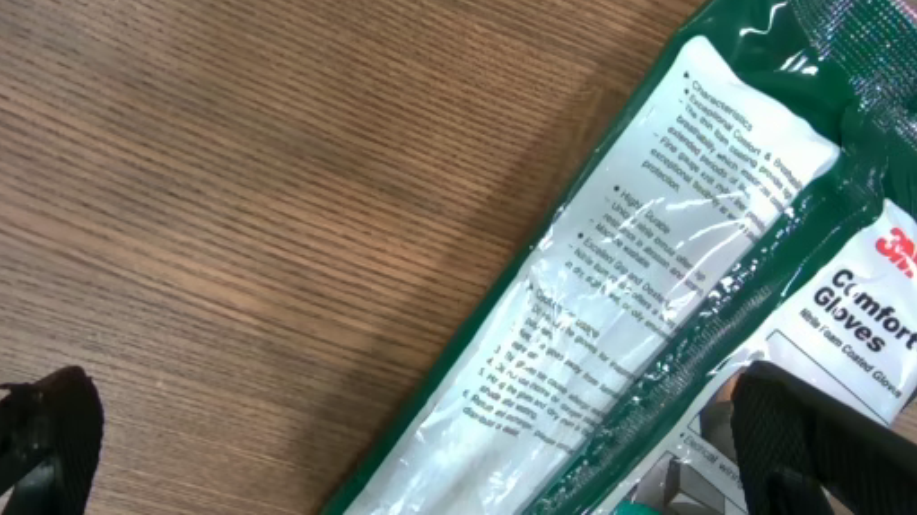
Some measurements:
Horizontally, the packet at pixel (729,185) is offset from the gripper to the right.
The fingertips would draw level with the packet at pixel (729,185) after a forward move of 66mm.
